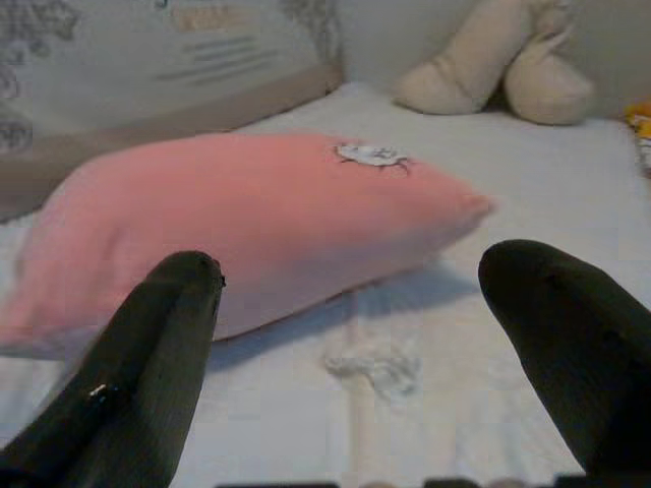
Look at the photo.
Question: how far the small white tag @ <370, 154> from point <229, 37>
Round it. Use a full sentence.
Answer: In the real scene, the small white tag @ <370, 154> and point <229, 37> are separated by 60 cm, point to point.

Question: Check which of point <365, 392> and point <601, 279> is farther from the camera. Use a full sentence.
Answer: Of point <365, 392> and point <601, 279>, the more distant from the viewpoint is point <365, 392>.

Question: Estimate the camera's range to the small white tag @ <370, 154>. Round it. Use a full sentence.
Answer: The image puts the small white tag @ <370, 154> at a depth of 40 cm.

Question: Point <229, 37> — depth? Round it. Use a full sentence.
Answer: Looking through the camera, point <229, 37> is about 84 cm away.

Question: how about point <399, 154>, is it farther than 32 cm from the camera
(yes/no)
Answer: yes

